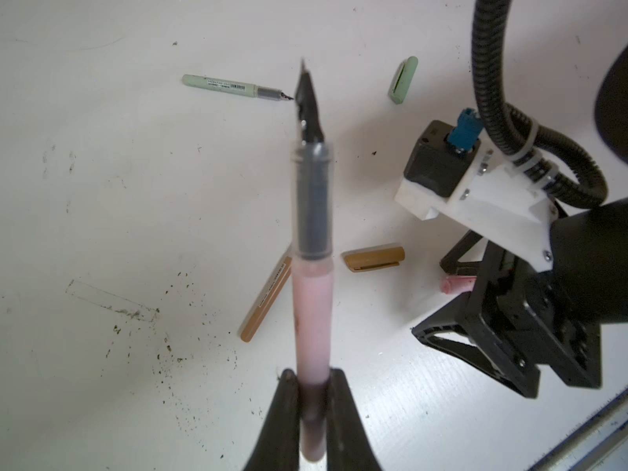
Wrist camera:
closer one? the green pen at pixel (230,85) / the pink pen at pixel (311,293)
the pink pen
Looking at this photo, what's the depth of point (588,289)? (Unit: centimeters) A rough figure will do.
13 cm
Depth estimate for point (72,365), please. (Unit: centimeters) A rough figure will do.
22 cm
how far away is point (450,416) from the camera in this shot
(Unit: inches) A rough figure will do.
9 in
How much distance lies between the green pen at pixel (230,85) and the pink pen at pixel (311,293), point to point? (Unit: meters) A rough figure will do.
0.29 m
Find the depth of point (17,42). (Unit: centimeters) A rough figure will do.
30 cm
